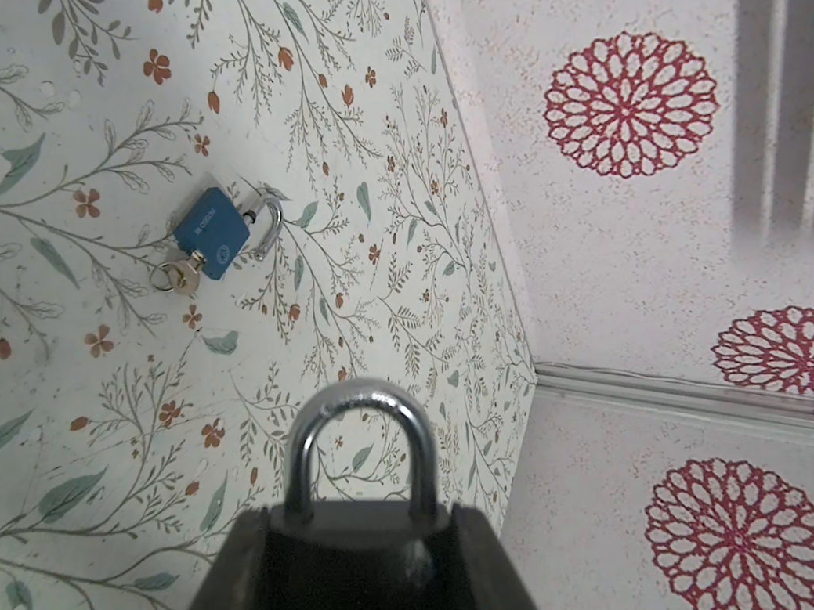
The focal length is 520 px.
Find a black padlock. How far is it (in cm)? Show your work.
Position in the image: (359, 607)
Endpoints: (268, 541), (451, 541)
Size in pixels = 451 - 268 = 183 px
True size ≈ 3.0 cm
Distance from the camera = focal length · true size / size in pixels = 520 · 3.0 / 183 = 8.5 cm
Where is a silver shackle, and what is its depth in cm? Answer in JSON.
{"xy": [365, 391], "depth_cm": 9.2}
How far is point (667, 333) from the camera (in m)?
0.757
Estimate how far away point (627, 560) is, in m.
0.694
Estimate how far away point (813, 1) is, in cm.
45.0
